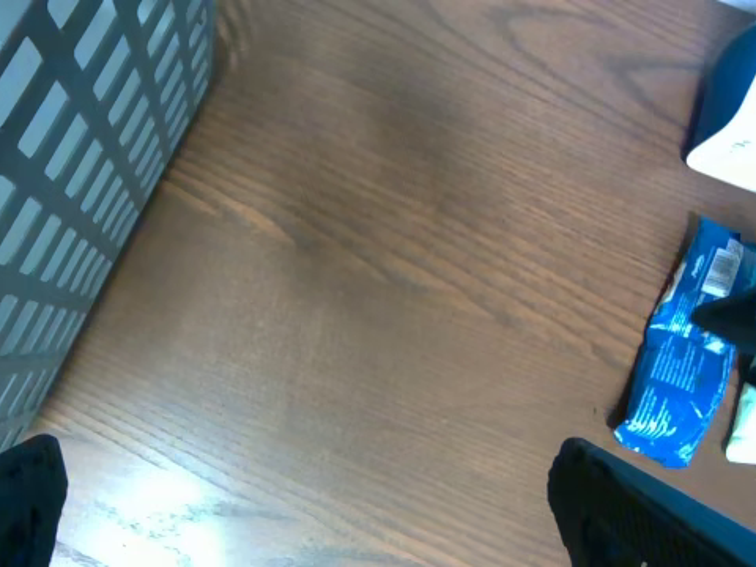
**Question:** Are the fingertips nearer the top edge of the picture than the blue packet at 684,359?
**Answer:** No

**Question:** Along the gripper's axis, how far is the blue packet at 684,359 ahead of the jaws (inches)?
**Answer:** Roughly 9.5 inches

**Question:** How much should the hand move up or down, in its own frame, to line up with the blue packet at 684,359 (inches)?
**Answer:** 5.6 inches down

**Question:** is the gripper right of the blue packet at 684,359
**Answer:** No

